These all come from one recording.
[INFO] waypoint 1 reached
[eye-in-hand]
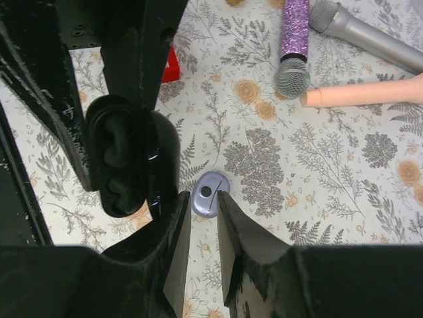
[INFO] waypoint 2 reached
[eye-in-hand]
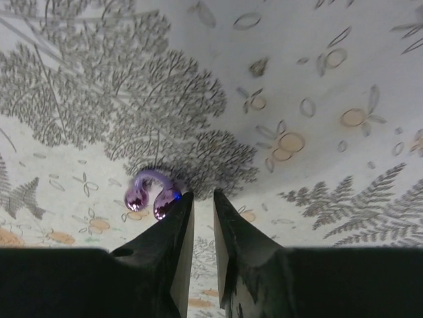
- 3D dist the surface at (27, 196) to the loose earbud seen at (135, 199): 7cm
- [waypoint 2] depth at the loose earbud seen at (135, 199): 15cm
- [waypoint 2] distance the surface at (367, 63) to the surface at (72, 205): 16cm
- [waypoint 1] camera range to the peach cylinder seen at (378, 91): 44cm
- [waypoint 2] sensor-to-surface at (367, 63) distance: 9cm
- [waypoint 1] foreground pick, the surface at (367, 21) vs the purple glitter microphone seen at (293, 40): the purple glitter microphone seen at (293, 40)
